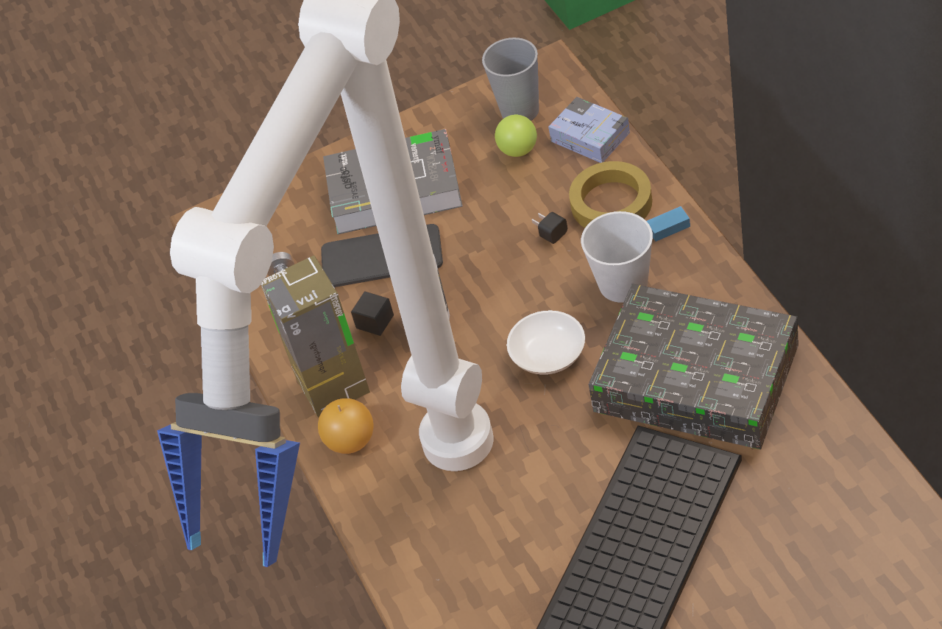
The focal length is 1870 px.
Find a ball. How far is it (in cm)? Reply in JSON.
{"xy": [516, 135], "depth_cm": 250.3}
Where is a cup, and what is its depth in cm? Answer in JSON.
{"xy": [514, 76], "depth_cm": 250.1}
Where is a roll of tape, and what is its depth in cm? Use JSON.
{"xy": [606, 176], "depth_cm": 247.9}
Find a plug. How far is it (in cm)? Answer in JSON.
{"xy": [551, 227], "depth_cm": 241.6}
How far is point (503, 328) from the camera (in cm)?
235.7
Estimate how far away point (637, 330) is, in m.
2.248
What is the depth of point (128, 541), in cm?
318.5
